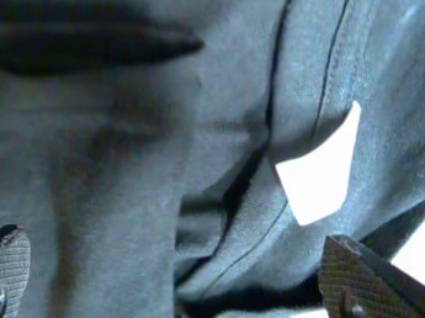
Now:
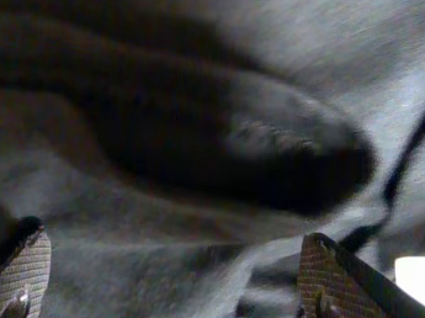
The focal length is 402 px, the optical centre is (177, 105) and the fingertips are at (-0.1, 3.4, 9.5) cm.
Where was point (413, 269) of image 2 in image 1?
[291, 171]
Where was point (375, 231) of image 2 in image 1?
[264, 149]
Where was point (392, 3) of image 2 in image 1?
out of view
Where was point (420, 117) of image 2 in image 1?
[270, 52]
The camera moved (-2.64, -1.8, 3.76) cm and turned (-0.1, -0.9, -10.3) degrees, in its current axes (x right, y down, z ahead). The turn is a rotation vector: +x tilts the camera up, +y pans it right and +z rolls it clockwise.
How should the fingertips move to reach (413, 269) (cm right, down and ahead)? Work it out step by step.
Match in image 1: (291, 171)
Lens distortion: small
Corrected for the turn = (291, 171) rotated by (0.1, 0.9, 10.3) degrees = (284, 191)
Disparity in x = 284 - 413 = -129 px
Pixels from centre = 284 - 177 = 107 px
Depth = (focal length × move right - pixels from centre × move ahead) / disparity = (402 × (-2.64) - 107 × 3.76) / (-129) = (-1061.28 - 402.32) / (-129) = -1463.6 / (-129) = 11.3 cm
Right of the camera = (x - centre x) × depth / focal length = (413 - 177) × 11.3 / 402 = 6.6 cm
Down from the camera = (y - centre y) × depth / focal length = (269 - 105) × 11.3 / 402 = 4.6 cm
Offset = (right, down, depth) - fingertips = (6.6, 4.6, 11.3) - (-0.1, 3.4, 9.5) = (6.7, 1.2, 1.8) cm
Between the fingers? no
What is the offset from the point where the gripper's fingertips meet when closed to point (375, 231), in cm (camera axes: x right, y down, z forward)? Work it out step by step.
Match in image 1: (264, 149)
Lens distortion: small
Corrected for the turn = (264, 149) rotated by (0.1, 0.9, 10.3) degrees = (261, 164)
Disparity in x = 261 - 375 = -114 px
Pixels from centre = 261 - 177 = 84 px
Depth = (focal length × move right - pixels from centre × move ahead) / disparity = (402 × (-2.64) - 84 × 3.76) / (-114) = (-1061.28 - 315.84) / (-114) = -1377.12 / (-114) = 12.1 cm
Right of the camera = (x - centre x) × depth / focal length = (375 - 177) × 12.1 / 402 = 6.0 cm
Down from the camera = (y - centre y) × depth / focal length = (231 - 105) × 12.1 / 402 = 3.8 cm
Offset = (right, down, depth) - fingertips = (6.0, 3.8, 12.1) - (-0.1, 3.4, 9.5) = (6.1, 0.4, 2.6) cm
Between the fingers? no
